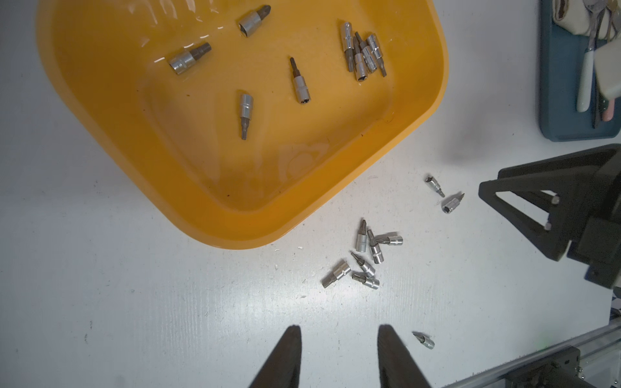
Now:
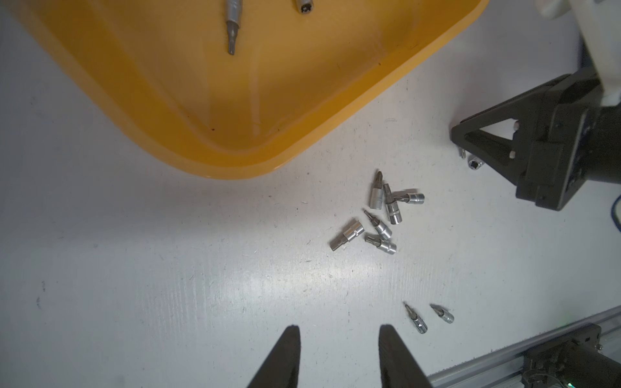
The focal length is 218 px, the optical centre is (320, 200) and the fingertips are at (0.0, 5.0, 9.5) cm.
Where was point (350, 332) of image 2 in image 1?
[340, 359]
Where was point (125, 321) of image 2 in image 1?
[151, 352]
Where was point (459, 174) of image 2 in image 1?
[434, 217]
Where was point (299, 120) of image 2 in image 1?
[296, 184]
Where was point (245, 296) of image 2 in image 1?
[250, 328]
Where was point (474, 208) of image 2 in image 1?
[449, 245]
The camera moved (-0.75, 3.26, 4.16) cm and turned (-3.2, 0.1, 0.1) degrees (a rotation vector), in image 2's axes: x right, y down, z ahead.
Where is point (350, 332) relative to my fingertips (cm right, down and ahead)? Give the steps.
Match in image 1: (340, 359)
Lens distortion: small
With the camera's turn undone = (340, 359) rotated by (3.2, -0.1, -0.1) degrees = (339, 341)
Shift in x = 339 - 350 = -11 px
Pixels from centre = 339 - 320 = 19 px
Depth = (focal length · move right - pixels from centre · move ahead) / shift = (218 · (-0.75) - 19 · 4.16) / (-11) = (-163.5 - 79.04) / (-11) = -242.54 / (-11) = 22.0 cm
Right of the camera ≈ 3.1 cm
Down from the camera ≈ 12.4 cm
Offset = (right, down, depth) - fingertips = (3.1, 12.4, 22.0) - (0.0, 5.0, 9.5) = (3.1, 7.4, 12.5) cm
Between the fingers? no
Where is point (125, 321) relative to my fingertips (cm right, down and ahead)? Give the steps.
Match in image 1: (151, 352)
Lens distortion: small
With the camera's turn undone = (151, 352) rotated by (3.2, -0.1, -0.1) degrees = (157, 335)
Shift in x = 157 - 125 = 32 px
Pixels from centre = 157 - 320 = -163 px
Depth = (focal length · move right - pixels from centre · move ahead) / shift = (218 · (-0.75) - (-163) · 4.16) / 32 = (-163.5 - (-678.08)) / 32 = 514.58 / 32 = 16.1 cm
Right of the camera ≈ -14.5 cm
Down from the camera ≈ 8.4 cm
Offset = (right, down, depth) - fingertips = (-14.5, 8.4, 16.1) - (0.0, 5.0, 9.5) = (-14.5, 3.4, 6.6) cm
Between the fingers? no
